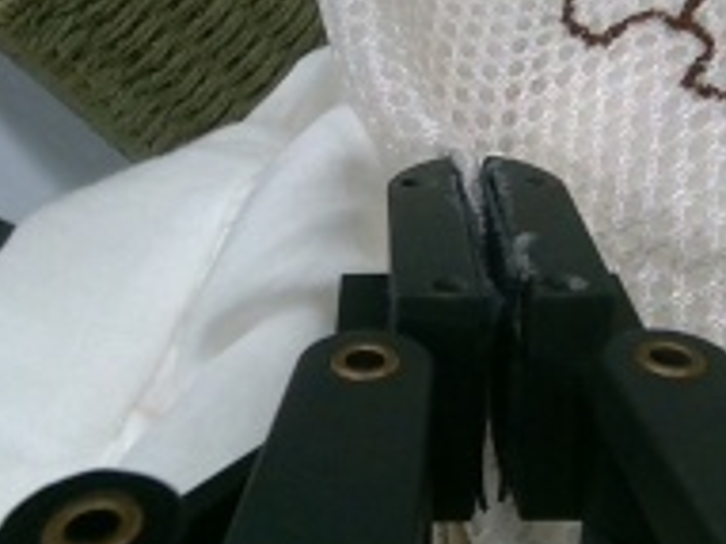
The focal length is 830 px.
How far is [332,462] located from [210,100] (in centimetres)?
30.7

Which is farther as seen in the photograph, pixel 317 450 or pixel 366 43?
pixel 366 43

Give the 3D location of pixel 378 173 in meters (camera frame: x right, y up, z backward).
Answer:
(0.003, 0.018, -0.145)

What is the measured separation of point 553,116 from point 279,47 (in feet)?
0.736

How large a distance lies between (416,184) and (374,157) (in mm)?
39

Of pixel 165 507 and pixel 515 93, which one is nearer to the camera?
pixel 165 507

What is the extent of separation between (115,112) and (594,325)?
28.3cm

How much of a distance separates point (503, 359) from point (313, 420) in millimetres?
26

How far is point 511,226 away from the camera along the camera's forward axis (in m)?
0.092

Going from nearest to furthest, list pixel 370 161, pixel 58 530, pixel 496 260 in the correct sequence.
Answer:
pixel 58 530 < pixel 496 260 < pixel 370 161

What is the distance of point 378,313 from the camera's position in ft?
0.298

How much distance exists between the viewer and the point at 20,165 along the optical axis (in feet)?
1.470

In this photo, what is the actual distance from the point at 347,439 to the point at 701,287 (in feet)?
0.288

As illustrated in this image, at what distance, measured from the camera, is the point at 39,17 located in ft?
0.954

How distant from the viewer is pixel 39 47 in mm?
296

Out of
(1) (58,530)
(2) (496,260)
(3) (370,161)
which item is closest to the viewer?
(1) (58,530)

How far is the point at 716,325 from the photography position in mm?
127

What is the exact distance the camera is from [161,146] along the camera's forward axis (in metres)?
0.345

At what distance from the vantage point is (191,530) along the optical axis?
0.061 metres

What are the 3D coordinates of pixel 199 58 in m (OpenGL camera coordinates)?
(-0.066, 0.087, -0.337)

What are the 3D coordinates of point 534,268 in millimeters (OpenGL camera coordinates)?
(17, 0, -82)

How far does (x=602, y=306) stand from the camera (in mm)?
78

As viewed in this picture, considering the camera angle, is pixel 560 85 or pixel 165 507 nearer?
pixel 165 507
